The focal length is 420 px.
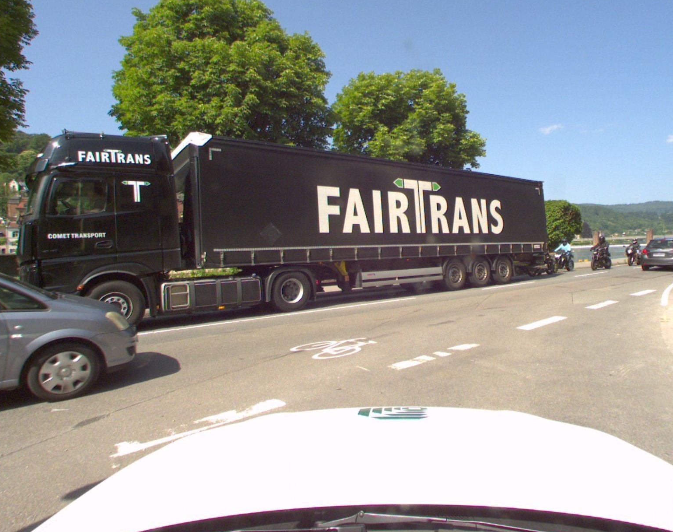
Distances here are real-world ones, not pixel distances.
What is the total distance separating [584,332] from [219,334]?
6.29 meters

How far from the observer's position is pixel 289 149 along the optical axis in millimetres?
10645

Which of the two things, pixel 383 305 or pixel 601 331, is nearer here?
pixel 601 331

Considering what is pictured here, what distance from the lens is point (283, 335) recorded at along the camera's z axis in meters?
7.50

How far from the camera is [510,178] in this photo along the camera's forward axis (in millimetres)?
15368

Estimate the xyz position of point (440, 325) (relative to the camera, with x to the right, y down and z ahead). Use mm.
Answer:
(1951, 1074, 7661)

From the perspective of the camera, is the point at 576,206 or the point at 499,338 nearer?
the point at 499,338

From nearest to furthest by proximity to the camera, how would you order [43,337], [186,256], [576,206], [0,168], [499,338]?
1. [43,337]
2. [499,338]
3. [186,256]
4. [0,168]
5. [576,206]

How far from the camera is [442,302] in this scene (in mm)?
10663

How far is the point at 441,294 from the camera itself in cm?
1250

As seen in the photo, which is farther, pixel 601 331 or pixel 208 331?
pixel 208 331

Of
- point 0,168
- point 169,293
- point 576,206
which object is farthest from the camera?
point 576,206

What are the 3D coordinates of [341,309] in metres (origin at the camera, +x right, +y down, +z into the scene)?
(0.18, 1.02, 10.18)

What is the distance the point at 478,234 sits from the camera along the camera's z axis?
14.2 meters

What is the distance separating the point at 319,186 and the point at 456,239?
528 centimetres

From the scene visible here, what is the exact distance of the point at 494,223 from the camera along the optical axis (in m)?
14.8

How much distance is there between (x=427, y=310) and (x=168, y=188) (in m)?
6.12

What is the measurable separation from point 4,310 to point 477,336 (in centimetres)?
593

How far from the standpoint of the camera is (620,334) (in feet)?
20.6

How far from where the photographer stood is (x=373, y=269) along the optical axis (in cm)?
1247

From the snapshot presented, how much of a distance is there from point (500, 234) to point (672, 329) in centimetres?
872

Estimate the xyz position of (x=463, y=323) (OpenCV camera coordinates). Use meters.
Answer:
(2.38, 1.06, 7.72)

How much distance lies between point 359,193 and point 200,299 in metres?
4.96
